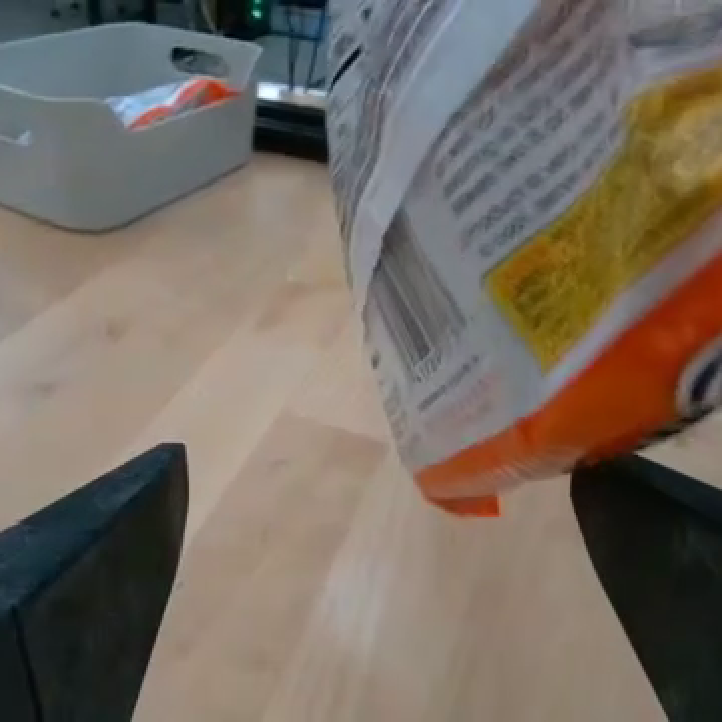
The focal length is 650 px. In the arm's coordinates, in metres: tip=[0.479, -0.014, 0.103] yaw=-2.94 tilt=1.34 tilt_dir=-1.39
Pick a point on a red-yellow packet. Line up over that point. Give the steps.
Red-yellow packet: at (644, 177)
Where the gripper would land: (381, 480)
Offset right in the image ≈ 0.015 m
Offset up in the image ≈ -0.019 m, ignoring height (the point only appears above the landing spot because of the viewpoint)
Image right, in the arm's axes = (cos(yaw), sin(yaw)) = (cos(-2.94), sin(-2.94)) = (-0.980, -0.200)
Image up, in the arm's axes = (-sin(yaw), cos(yaw)) = (0.200, -0.980)
Move = offset right × image right + offset up × image up = 0.015 × (-0.980, -0.200) + (-0.019) × (0.200, -0.980) = (-0.018, 0.016) m
Goal = tip + move = (0.479, -0.014) + (-0.018, 0.016) = (0.461, 0.002) m
Length of the move = √((-0.018)² + 0.016²) = 0.024 m
Lined up already (within 0.02 m)? 0.024 ≥ 0.02, so no
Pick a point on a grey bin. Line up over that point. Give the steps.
Grey bin: at (61, 163)
Where the gripper would land: (381, 480)
Offset right in the image ≈ -0.157 m
Offset up in the image ≈ 0.294 m
Image right, in the arm's axes = (cos(yaw), sin(yaw)) = (cos(-2.94), sin(-2.94)) = (-0.980, -0.200)
Image up, in the arm's axes = (-sin(yaw), cos(yaw)) = (0.200, -0.980)
Move = offset right × image right + offset up × image up = -0.157 × (-0.980, -0.200) + 0.294 × (0.200, -0.980) = (0.213, -0.257) m
Goal = tip + move = (0.479, -0.014) + (0.213, -0.257) = (0.692, -0.271) m
Length of the move = √(0.213² + (-0.257)²) = 0.334 m
Lined up already (within 0.02 m)? 0.334 ≥ 0.02, so no
